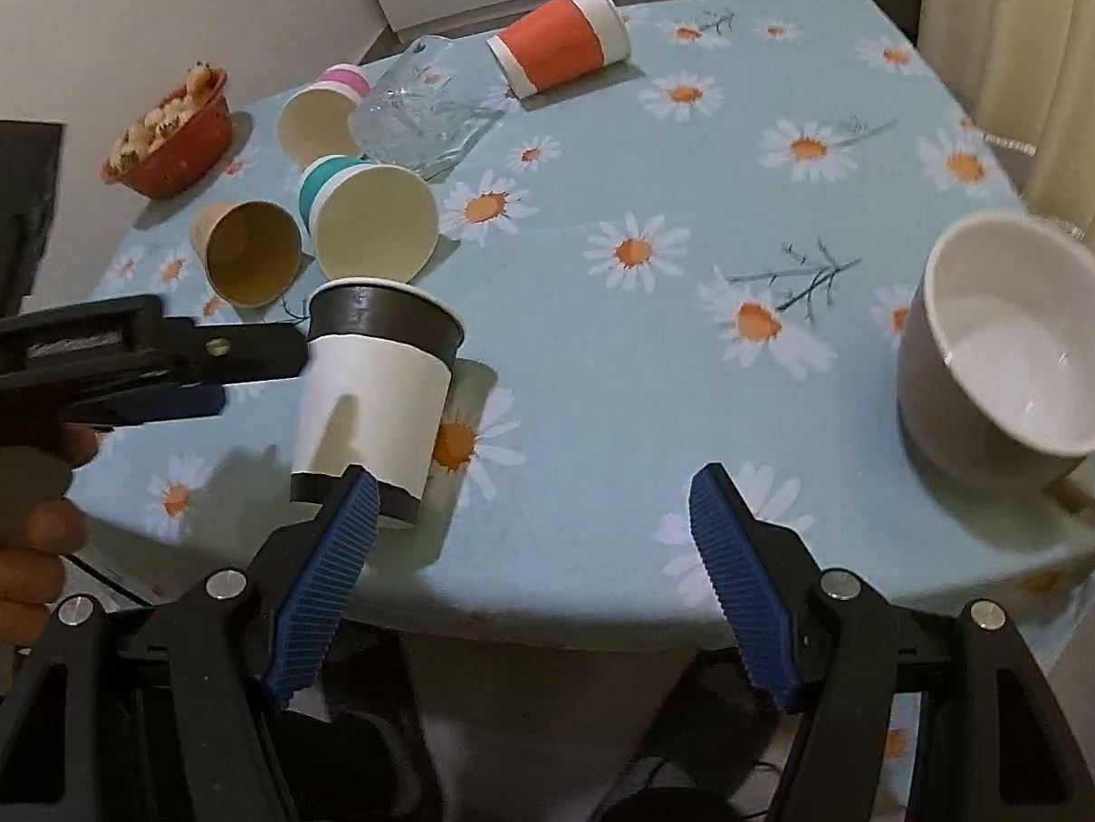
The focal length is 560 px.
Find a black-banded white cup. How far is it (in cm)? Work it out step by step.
Location: (382, 342)
Edge pixels: (301, 386), (440, 414)
Span in pixels = sqrt((440 - 301)**2 + (414 - 386)**2) = 142 px
True span ~ 5.9 cm
Depth = focal length * true span / span in pixels = 560 * 5.9 / 142 = 23.3 cm
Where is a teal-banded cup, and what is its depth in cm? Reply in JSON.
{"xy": [372, 223], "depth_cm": 29.0}
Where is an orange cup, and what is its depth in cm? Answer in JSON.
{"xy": [573, 34], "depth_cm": 35.1}
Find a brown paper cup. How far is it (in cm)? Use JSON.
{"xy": [246, 243], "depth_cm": 34.3}
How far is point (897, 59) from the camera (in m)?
0.322
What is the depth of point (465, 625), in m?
0.217
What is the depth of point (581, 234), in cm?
30.2
